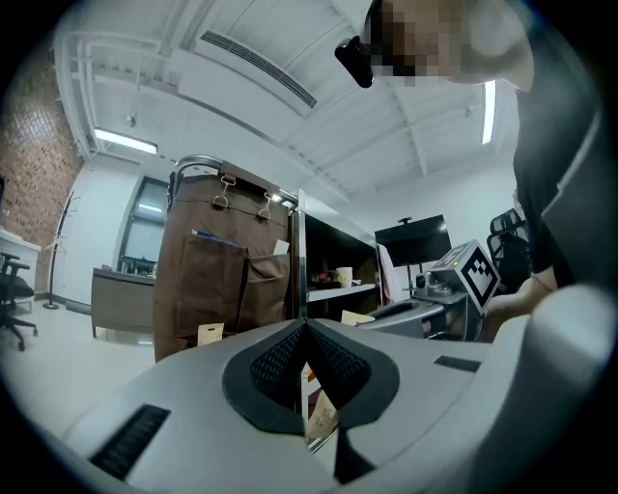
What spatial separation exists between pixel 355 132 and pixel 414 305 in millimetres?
2785

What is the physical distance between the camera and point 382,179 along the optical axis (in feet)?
10.398

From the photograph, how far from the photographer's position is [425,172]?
2.660m

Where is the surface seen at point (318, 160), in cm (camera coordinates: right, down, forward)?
(19.7, -172.8, 268.4)

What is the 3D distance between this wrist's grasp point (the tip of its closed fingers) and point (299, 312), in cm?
25.7

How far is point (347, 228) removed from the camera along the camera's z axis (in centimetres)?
62.1

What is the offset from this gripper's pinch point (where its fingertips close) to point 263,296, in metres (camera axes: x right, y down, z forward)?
(-0.097, 0.046, 0.161)

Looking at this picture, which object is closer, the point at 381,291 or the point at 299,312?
the point at 299,312

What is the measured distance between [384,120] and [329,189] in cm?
197.4

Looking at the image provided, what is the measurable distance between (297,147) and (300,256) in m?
2.667

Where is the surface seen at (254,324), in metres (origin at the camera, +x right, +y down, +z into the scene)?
(-0.111, 0.162, 0.269)

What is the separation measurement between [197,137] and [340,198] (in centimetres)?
346.5

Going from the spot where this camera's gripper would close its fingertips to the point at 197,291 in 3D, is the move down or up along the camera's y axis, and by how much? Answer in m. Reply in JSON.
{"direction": "down", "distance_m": 0.024}

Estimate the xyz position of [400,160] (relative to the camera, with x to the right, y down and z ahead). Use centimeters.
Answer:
(191.6, -179.3, 249.1)

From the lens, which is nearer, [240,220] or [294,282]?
[240,220]

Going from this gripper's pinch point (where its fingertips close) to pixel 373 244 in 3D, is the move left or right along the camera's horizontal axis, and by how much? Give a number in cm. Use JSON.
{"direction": "right", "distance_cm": 41.6}

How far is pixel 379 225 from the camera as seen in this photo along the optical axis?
334.7 centimetres

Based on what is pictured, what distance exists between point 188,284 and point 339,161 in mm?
3202

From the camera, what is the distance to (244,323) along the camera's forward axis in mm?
258

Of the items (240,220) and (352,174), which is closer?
(240,220)

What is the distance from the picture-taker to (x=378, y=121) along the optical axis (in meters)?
1.726

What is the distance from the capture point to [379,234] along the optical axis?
3.049 m

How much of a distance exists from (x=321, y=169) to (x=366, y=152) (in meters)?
1.002

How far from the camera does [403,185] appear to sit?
314.8 cm

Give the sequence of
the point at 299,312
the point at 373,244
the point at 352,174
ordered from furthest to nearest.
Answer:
the point at 352,174 → the point at 373,244 → the point at 299,312

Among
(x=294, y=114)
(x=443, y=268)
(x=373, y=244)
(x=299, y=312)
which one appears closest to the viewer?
(x=443, y=268)

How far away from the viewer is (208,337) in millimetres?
205
